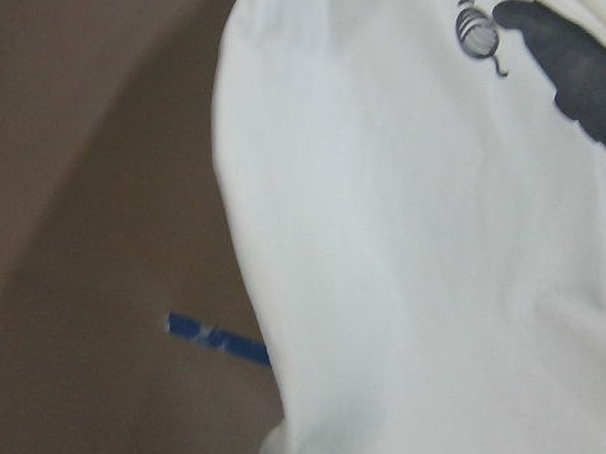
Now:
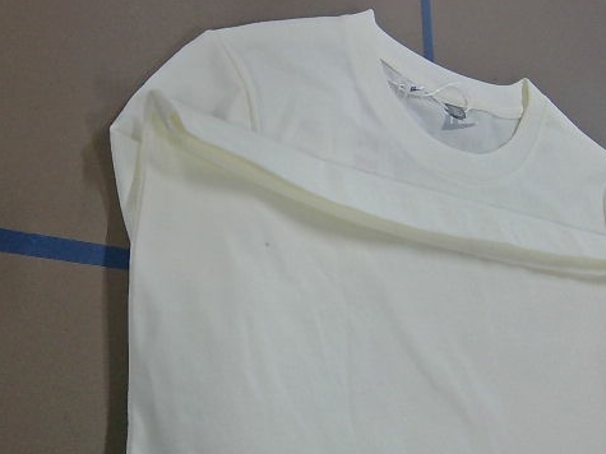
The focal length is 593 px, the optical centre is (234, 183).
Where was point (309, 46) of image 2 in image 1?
out of view
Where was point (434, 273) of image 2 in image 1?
out of view
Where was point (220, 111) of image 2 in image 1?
out of view
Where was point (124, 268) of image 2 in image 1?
out of view
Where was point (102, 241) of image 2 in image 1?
out of view
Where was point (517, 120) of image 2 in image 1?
out of view
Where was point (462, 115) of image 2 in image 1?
out of view
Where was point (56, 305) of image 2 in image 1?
out of view
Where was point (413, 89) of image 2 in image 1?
out of view
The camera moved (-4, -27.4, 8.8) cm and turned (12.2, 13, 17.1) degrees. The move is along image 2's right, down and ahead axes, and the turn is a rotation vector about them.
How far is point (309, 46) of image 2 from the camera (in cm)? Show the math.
Same point in image 1: out of view, so can't triangulate
Estimated depth ~ 37.7 cm
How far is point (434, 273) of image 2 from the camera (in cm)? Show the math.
Same point in image 1: out of view, so can't triangulate
Estimated depth ~ 37.9 cm
